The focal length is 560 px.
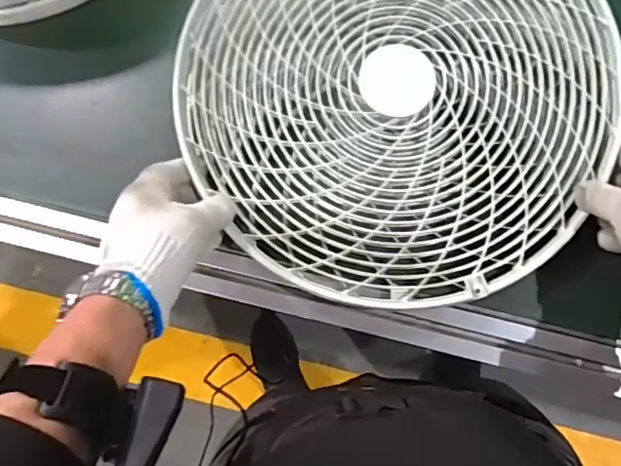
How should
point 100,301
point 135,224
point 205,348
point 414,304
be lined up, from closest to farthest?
1. point 100,301
2. point 135,224
3. point 414,304
4. point 205,348

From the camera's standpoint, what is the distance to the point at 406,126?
1.648ft

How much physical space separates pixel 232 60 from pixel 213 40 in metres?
0.03

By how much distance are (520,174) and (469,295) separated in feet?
0.39

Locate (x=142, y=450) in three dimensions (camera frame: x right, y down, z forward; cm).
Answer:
(-10.4, 13.5, 35.7)

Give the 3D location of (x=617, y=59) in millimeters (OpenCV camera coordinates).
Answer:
(275, -155, 483)

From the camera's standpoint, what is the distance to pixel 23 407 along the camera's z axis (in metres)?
0.33

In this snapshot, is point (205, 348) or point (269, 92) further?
point (205, 348)

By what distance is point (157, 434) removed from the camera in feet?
1.20

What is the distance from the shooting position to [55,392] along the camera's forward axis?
13.23 inches

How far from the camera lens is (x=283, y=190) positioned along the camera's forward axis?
0.51 metres

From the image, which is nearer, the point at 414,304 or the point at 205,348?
the point at 414,304

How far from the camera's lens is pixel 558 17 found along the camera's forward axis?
497mm

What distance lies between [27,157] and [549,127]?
49.7cm

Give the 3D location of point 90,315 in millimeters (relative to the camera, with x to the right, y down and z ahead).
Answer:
(-142, 53, 368)

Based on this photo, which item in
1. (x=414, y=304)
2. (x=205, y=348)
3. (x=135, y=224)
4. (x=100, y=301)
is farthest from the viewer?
(x=205, y=348)

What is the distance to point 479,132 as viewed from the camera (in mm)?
495

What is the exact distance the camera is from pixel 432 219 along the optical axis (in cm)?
49.5

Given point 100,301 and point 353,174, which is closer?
point 100,301

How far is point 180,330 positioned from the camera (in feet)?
4.26

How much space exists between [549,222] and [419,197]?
0.376 feet

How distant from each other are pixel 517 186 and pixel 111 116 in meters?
0.40

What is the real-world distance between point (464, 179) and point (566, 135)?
0.329 feet
